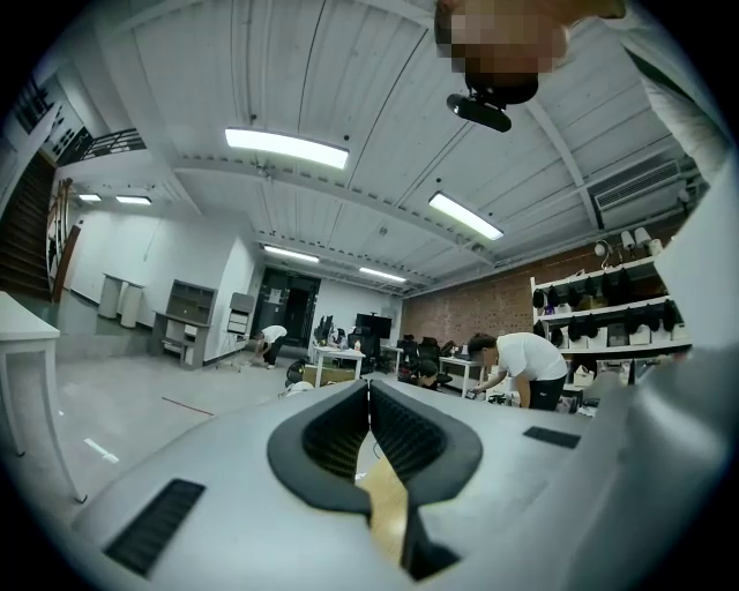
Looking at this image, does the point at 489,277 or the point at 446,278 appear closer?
the point at 489,277

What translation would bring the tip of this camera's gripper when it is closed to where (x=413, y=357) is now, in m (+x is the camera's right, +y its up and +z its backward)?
(1.060, -1.365, -3.731)

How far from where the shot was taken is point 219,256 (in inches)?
100.58

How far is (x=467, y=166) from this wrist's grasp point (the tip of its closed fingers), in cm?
235.9

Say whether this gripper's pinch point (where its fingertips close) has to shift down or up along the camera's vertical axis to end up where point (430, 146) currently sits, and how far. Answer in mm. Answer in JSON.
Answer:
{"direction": "up", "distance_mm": 1607}

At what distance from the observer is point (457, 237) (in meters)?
2.799

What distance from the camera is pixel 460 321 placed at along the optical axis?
3813 mm

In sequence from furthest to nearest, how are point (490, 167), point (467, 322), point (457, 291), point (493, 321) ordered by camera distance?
point (457, 291) > point (467, 322) > point (493, 321) > point (490, 167)

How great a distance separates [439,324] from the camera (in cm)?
442.7

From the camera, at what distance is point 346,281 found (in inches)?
198.16

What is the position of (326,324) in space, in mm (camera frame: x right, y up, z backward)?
(-673, -469, -2766)

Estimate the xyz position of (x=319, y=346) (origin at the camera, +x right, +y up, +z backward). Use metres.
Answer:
(-0.693, -0.729, -2.396)

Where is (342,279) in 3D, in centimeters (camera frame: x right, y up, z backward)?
(-73.9, 47.3, -502.9)

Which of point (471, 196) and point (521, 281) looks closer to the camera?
point (471, 196)

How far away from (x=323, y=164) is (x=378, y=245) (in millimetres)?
2048

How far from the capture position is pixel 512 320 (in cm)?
264.3

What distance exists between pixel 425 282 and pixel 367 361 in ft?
9.807

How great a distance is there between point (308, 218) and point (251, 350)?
3.840 metres

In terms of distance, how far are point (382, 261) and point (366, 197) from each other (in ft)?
7.315

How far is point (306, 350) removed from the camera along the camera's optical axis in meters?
4.946

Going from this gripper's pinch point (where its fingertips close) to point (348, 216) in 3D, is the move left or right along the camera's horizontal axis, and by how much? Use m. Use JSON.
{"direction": "left", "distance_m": 0.342}

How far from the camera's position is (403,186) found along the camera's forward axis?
2027 millimetres

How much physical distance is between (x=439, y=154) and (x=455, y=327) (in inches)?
141.32

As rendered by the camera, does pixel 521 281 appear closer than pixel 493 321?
Yes

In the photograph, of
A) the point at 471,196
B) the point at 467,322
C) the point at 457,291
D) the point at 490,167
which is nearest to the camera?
the point at 490,167

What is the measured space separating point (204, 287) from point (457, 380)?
529.1cm

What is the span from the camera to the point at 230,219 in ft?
8.821
